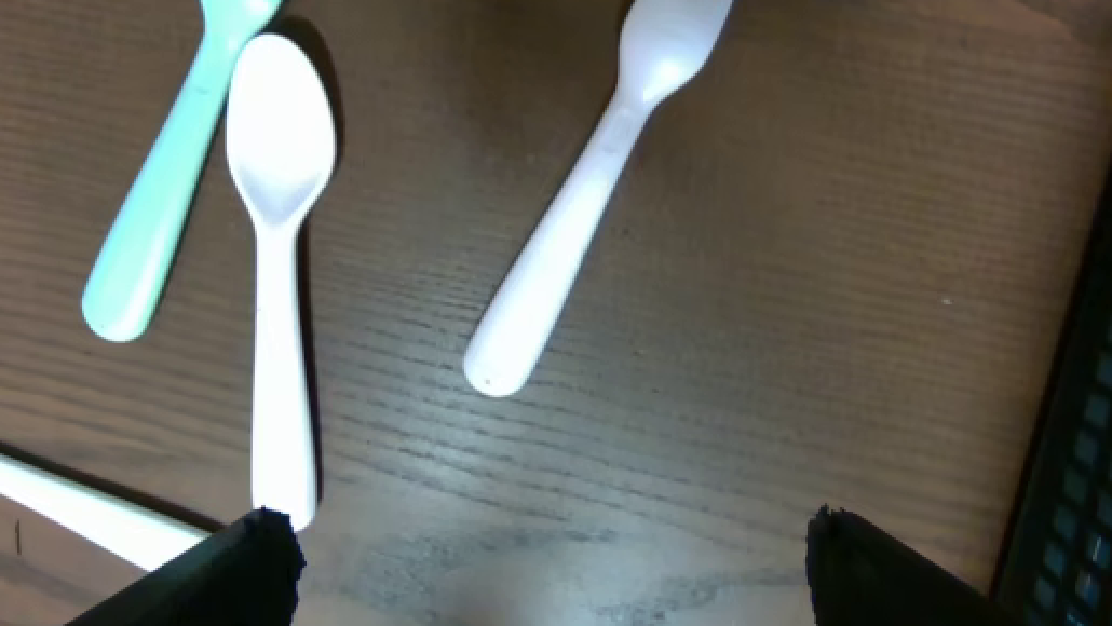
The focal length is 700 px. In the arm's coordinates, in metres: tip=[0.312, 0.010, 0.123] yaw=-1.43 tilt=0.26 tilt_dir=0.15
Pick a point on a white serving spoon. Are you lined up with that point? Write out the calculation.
White serving spoon: pixel (283, 147)
Spot straight below the gripper: (544, 329)
Gap right in the image ≈ -0.078 m
Gap up in the image ≈ 0.055 m
Image right, in the arm's axes = (cos(yaw), sin(yaw)) = (cos(-1.43), sin(-1.43)) = (0.140, -0.990)
Image up, in the arm's axes = (-sin(yaw), cos(yaw)) = (0.990, 0.140)
Move = gap right × image right + gap up × image up = -0.078 × (0.140, -0.990) + 0.055 × (0.990, 0.140) = (0.044, 0.085) m
Target = tip + move = (0.312, 0.010) + (0.044, 0.085) = (0.356, 0.095) m
Distance to move = √(0.044² + 0.085²) = 0.096 m
Lined up (within 0.02 m)? 0.096 ≥ 0.02, so no
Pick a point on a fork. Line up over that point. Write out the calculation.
Fork: pixel (681, 7)
Spot straight below the gripper: (544, 329)
Gap right in the image ≈ 0.037 m
Gap up in the image ≈ 0.096 m
Image right, in the arm's axes = (cos(yaw), sin(yaw)) = (cos(-1.43), sin(-1.43)) = (0.140, -0.990)
Image up, in the arm's axes = (-sin(yaw), cos(yaw)) = (0.990, 0.140)
Move = gap right × image right + gap up × image up = 0.037 × (0.140, -0.990) + 0.096 × (0.990, 0.140) = (0.100, -0.023) m
Target = tip + move = (0.312, 0.010) + (0.100, -0.023) = (0.412, -0.013) m
Distance to move = √(0.100² + (-0.023)²) = 0.103 m
Lined up before the move (within 0.02 m)? 0.103 ≥ 0.02, so no
